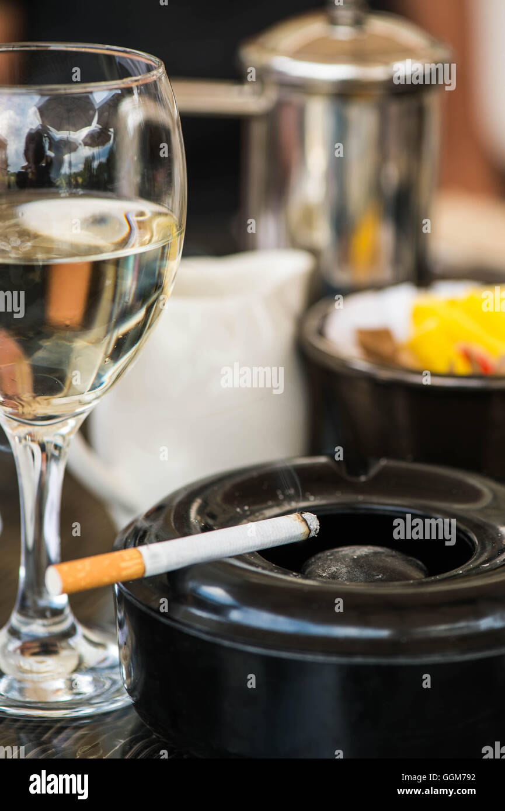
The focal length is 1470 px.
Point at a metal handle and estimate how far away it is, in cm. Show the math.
Location: (220, 97)
Opposite edges: (174, 94), (274, 101)
Apparent size = √((274 - 174)² + (101 - 94)²) = 100 px
Real size ≈ 5.0 cm
Distance from the camera = focal length · real size / apparent size = 1470 · 5.0 / 100 = 73.5 cm
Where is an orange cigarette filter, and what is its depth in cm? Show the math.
Location: (97, 571)
Opposite edges: (51, 580), (143, 561)
Apparent size = √((143 - 51)² + (580 - 561)²) = 94 px
Real size ≈ 2.3 cm
Distance from the camera = focal length · real size / apparent size = 1470 · 2.3 / 94 = 36.0 cm
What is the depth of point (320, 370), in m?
0.555
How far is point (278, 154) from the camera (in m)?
0.741
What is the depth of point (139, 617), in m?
0.377
